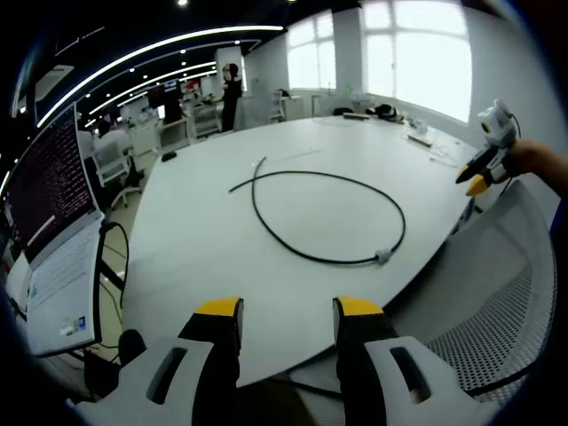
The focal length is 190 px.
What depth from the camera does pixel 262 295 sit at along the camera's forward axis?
278 millimetres

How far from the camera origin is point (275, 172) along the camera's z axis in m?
0.59

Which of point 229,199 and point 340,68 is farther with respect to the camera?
point 340,68

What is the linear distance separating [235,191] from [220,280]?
0.950 ft

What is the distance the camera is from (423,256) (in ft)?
0.98

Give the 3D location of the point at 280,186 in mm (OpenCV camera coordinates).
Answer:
(-17, -77, 522)

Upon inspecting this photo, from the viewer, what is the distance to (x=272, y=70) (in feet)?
12.24

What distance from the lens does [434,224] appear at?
1.174 feet

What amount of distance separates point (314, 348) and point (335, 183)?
16.87 inches

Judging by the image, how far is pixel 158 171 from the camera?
29.20 inches

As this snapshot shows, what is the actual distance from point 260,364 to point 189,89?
6918mm

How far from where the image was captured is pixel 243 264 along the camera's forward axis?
32.5 cm

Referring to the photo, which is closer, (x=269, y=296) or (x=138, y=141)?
(x=269, y=296)

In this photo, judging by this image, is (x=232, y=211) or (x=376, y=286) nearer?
(x=376, y=286)

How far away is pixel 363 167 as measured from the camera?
0.60 metres

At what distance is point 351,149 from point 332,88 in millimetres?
2896

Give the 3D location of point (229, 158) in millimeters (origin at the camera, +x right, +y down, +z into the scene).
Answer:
(-240, -233, 732)
